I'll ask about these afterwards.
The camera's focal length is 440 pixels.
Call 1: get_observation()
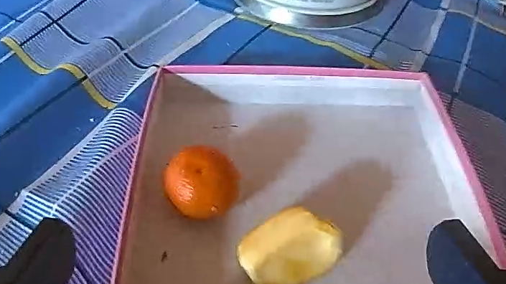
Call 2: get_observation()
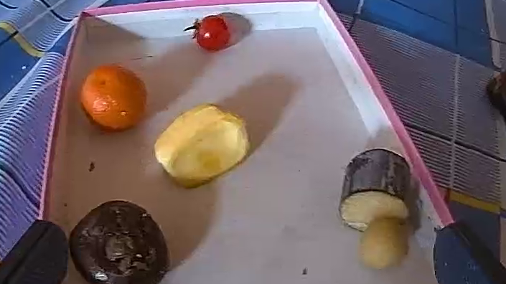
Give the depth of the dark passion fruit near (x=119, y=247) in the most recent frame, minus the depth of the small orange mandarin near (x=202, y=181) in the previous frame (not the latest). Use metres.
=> -0.041 m
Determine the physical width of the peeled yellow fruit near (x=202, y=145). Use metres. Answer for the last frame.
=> 0.049 m
